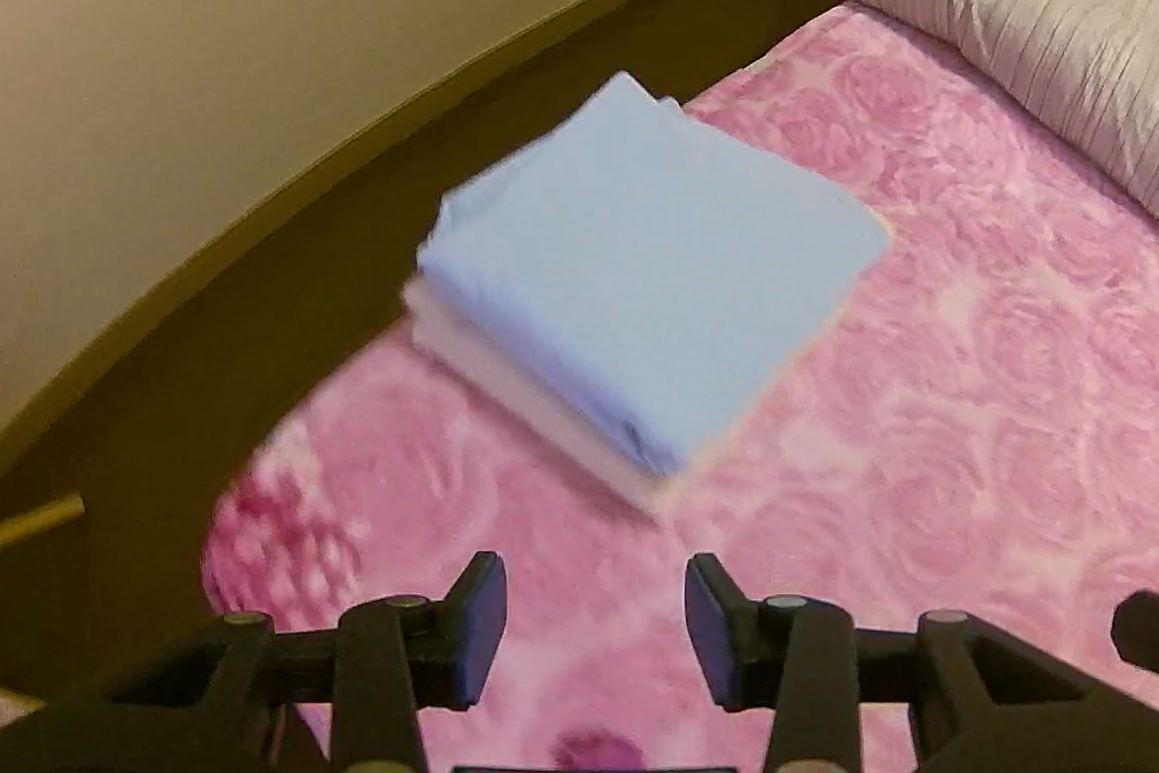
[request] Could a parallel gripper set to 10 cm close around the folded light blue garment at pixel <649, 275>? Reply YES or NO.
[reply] NO
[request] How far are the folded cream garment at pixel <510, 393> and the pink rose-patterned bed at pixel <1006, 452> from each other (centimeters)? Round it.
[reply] 35 cm
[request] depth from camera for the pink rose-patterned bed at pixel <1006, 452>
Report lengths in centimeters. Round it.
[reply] 48 cm
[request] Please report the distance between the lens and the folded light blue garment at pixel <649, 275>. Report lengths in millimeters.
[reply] 440 mm
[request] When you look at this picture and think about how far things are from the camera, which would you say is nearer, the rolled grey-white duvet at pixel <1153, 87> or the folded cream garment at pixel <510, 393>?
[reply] the folded cream garment
